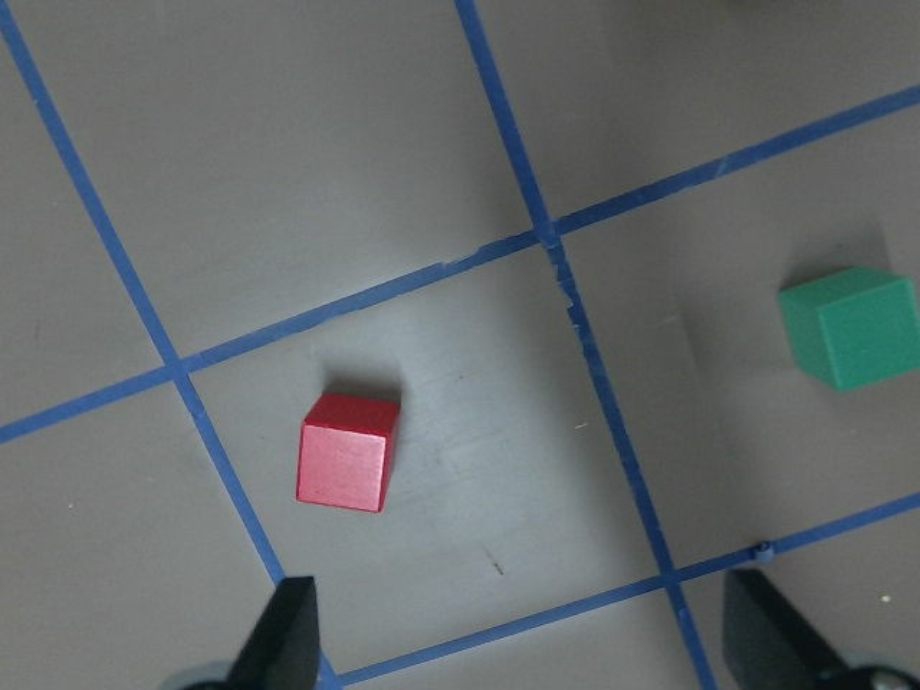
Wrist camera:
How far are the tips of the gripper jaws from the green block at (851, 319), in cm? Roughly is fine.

approximately 27 centimeters

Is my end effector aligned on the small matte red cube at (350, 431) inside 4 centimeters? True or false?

false

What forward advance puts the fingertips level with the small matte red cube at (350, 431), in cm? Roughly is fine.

approximately 20 centimeters

